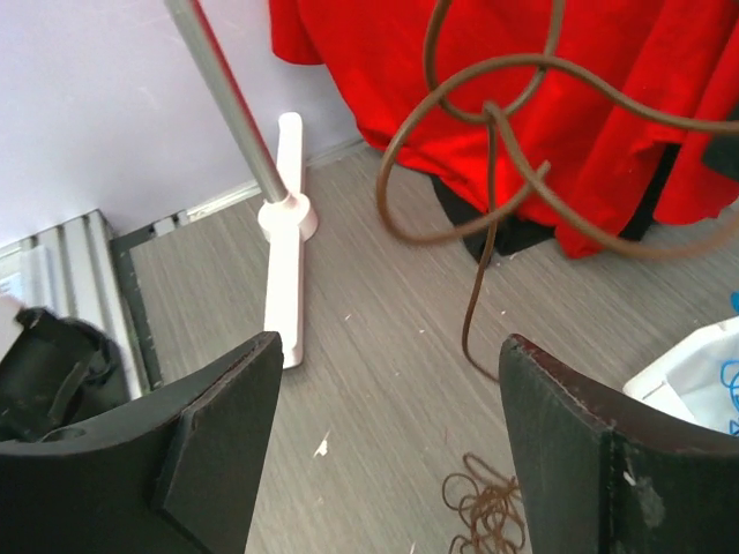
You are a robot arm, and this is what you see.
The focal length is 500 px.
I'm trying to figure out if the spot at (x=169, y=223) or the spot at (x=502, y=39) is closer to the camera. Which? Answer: The spot at (x=502, y=39) is the nearer one.
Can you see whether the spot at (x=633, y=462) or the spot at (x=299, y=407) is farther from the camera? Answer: The spot at (x=299, y=407), by depth.
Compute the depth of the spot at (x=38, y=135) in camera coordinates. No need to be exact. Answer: I'd estimate 540 millimeters.
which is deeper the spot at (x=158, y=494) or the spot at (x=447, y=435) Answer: The spot at (x=447, y=435), it's more distant.
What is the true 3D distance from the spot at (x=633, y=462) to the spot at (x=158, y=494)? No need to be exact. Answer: My estimate is 68 millimeters.
